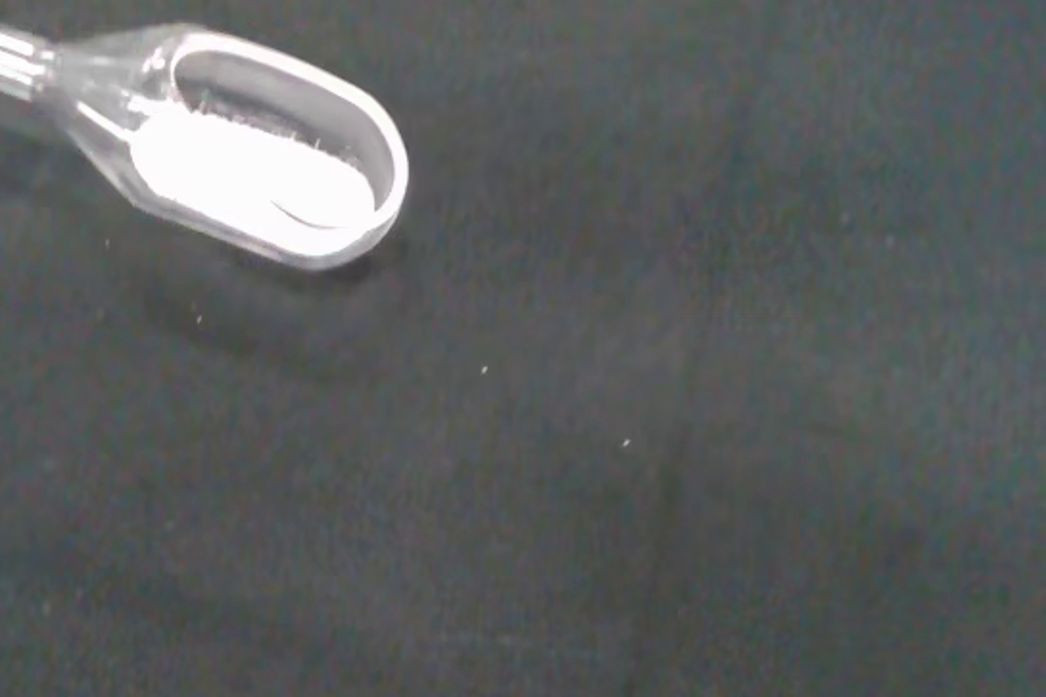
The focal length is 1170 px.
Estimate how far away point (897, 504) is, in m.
0.217
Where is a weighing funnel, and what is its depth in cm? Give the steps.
Position in the image: (250, 144)
Endpoints: (113, 187), (176, 24)
Apparent size = sqrt((176 - 113)**2 + (187 - 24)**2) = 175 px
Actual size ~ 3.2 cm
Distance from the camera = focal length * actual size / apparent size = 1170 * 3.2 / 175 = 21.4 cm
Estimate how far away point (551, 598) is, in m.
0.202
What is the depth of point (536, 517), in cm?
20.8
